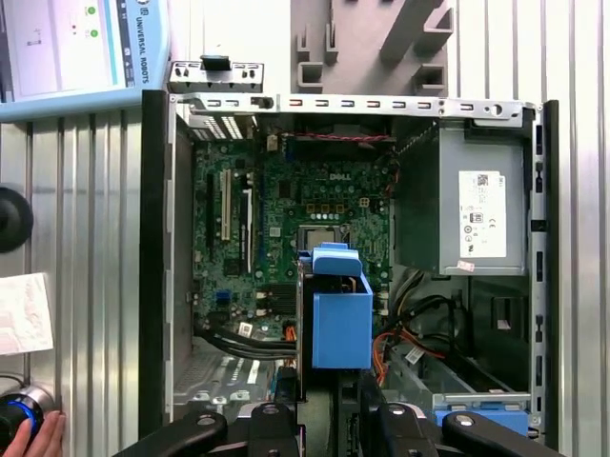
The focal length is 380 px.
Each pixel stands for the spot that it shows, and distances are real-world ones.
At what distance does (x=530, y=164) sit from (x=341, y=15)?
0.312 metres

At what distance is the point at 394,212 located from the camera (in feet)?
1.588

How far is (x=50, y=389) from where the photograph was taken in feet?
1.552

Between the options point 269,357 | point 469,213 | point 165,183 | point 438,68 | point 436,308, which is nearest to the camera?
point 165,183

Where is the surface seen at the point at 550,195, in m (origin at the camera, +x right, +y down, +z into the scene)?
(0.214, -0.033, 0.325)

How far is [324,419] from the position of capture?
0.431 feet

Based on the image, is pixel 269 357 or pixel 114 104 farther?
pixel 114 104

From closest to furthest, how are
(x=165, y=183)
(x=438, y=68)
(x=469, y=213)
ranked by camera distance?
(x=165, y=183) → (x=469, y=213) → (x=438, y=68)

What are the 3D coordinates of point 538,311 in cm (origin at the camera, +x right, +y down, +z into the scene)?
(20.4, 6.9, 32.8)

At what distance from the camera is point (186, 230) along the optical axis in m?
0.434

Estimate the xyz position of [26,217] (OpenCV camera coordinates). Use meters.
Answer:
(-0.351, -0.020, 0.469)

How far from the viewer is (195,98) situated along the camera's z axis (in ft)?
1.037

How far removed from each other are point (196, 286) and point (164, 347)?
151 mm

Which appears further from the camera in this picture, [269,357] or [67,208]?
[67,208]

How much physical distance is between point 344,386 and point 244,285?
350mm

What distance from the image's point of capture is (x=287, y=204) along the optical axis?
1.545ft

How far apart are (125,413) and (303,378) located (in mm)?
453

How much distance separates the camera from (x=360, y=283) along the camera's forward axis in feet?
0.433

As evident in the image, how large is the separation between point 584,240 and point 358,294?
523 millimetres

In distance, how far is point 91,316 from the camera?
0.477 metres

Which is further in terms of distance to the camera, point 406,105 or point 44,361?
point 44,361

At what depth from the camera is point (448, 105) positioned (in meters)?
0.322

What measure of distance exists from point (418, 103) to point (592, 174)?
346 millimetres
